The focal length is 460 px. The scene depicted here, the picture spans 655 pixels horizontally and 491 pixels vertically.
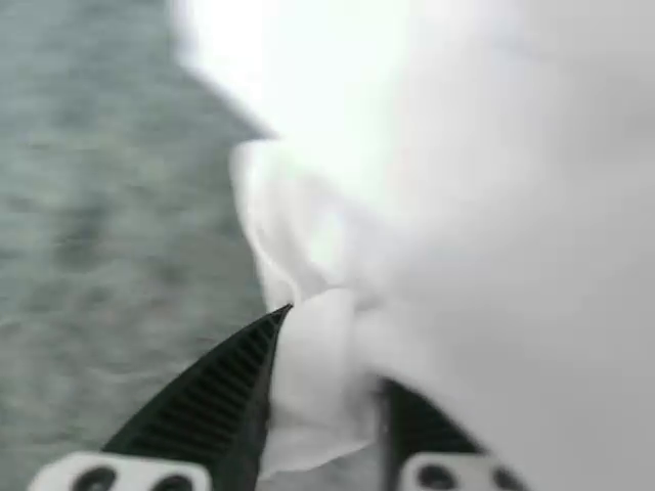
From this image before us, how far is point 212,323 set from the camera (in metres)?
0.125

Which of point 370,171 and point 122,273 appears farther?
point 370,171

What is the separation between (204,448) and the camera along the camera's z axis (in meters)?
0.094

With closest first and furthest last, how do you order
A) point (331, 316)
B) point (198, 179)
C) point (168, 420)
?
point (168, 420)
point (198, 179)
point (331, 316)

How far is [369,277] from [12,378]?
0.343ft

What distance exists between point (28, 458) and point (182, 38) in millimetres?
122

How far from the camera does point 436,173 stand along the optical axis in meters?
0.155

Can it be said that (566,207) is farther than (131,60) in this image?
Yes

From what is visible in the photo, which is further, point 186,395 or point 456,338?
point 456,338

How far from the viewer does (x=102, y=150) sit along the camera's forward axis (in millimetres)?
116

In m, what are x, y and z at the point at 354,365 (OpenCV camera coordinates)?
(0.005, 0.035, 0.136)

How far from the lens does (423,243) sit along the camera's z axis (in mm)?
150

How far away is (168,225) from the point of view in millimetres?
120

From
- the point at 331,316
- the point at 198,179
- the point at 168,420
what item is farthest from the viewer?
the point at 331,316

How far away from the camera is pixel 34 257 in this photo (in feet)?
0.392

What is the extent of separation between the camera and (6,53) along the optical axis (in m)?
0.111

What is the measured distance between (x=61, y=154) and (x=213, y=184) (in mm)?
37

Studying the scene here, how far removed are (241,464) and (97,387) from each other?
2.12 inches

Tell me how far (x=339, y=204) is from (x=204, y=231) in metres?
0.048

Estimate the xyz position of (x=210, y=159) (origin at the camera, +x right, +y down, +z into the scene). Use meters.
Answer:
(-0.033, -0.022, 0.119)

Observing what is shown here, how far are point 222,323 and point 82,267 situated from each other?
0.039m

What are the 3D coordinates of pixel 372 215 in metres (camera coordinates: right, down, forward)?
(0.011, -0.010, 0.152)

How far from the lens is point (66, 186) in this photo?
11.7 cm
